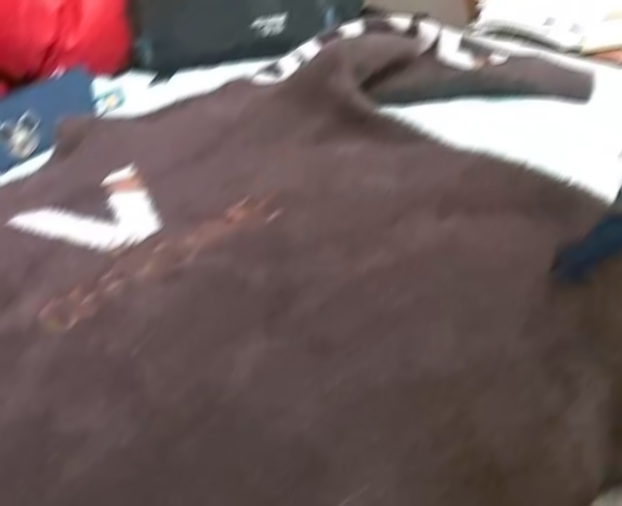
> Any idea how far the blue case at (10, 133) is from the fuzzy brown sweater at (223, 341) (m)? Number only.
0.457
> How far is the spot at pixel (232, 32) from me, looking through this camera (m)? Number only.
0.791
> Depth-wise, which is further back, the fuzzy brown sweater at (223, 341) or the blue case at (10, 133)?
blue case
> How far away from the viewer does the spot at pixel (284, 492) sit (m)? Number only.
0.205
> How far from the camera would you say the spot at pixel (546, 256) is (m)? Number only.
0.313
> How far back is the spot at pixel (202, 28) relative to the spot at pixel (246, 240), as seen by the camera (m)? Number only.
0.441
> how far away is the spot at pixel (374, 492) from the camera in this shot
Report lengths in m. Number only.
0.203
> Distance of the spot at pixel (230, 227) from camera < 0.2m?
No.
